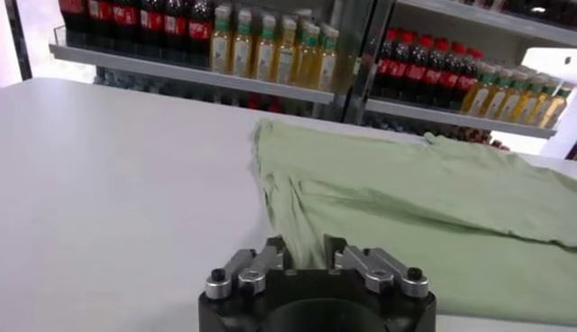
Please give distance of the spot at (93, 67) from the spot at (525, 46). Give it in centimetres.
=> about 200.9 centimetres
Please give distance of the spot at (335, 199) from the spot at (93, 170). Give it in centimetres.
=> about 23.4 centimetres
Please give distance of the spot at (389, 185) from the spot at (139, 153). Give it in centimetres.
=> about 28.3 centimetres
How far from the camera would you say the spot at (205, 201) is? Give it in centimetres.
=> about 26.9 centimetres
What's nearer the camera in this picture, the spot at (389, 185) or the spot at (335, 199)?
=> the spot at (335, 199)
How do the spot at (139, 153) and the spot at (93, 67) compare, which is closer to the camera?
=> the spot at (139, 153)
